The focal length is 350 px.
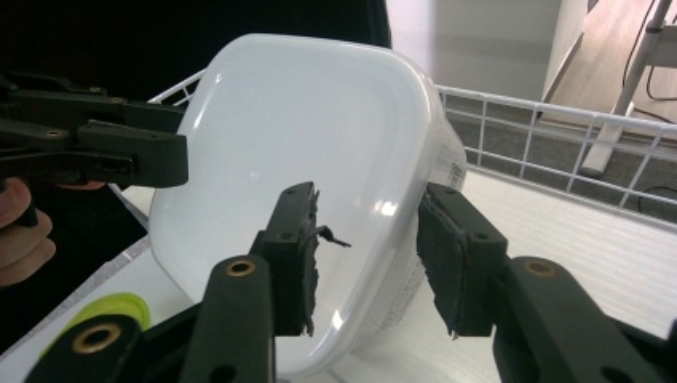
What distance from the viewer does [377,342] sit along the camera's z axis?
0.155 m

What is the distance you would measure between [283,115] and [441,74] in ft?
5.654

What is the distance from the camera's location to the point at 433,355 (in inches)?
5.80

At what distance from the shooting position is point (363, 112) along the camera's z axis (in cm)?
15.4

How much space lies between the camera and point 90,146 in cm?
14.0

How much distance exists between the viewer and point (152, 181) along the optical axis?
0.466 ft

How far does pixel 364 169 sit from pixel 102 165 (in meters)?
0.107

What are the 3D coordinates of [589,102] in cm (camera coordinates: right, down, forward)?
(111.1, -38.9, 151.8)

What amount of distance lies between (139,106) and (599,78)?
2033mm

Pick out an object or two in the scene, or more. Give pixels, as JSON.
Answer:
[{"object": "printed label", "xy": [454, 169]}]

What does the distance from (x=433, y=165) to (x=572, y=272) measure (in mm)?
102

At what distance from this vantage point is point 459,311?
7.7cm

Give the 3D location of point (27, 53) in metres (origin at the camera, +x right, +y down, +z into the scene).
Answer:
(-0.746, -0.332, 0.832)

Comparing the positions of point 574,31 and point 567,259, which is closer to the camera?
point 567,259

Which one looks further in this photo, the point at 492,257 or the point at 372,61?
the point at 372,61

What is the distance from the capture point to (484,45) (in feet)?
4.926

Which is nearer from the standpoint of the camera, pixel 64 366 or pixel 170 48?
pixel 64 366

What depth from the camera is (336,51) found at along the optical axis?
16.8cm
